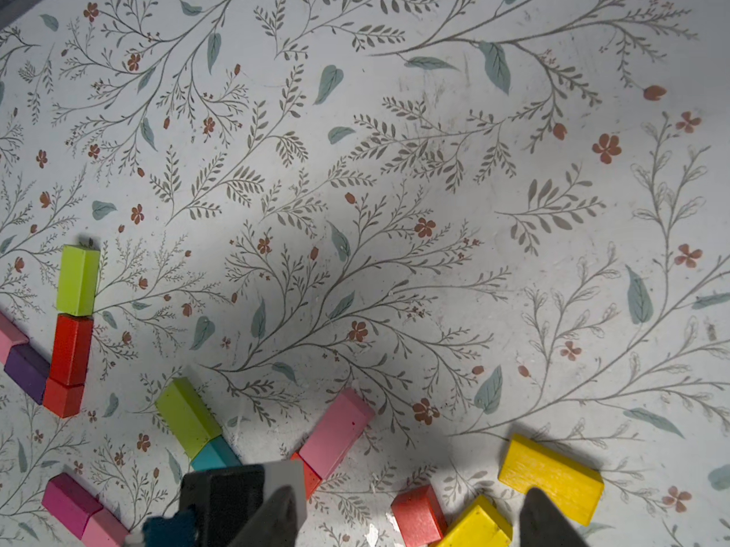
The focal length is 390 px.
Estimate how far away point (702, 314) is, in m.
0.238
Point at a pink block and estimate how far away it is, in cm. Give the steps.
Pixel: (346, 418)
Edge pixels: (311, 467), (360, 399)
Apparent size = √((360 - 311)² + (467 - 399)²) = 84 px
Physical size ≈ 6.4 cm
Depth = focal length × physical size / apparent size = 390 × 6.4 / 84 = 29.7 cm
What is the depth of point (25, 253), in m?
0.412
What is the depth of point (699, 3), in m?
0.236
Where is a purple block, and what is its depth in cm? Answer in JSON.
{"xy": [25, 367], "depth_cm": 39.0}
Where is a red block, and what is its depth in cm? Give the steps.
Pixel: (415, 507)
Edge pixels: (398, 525), (441, 509)
Apparent size = √((441 - 398)² + (525 - 509)²) = 46 px
Physical size ≈ 3.3 cm
Depth = focal length × physical size / apparent size = 390 × 3.3 / 46 = 28.0 cm
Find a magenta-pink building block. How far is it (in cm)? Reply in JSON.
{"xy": [72, 505], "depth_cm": 37.4}
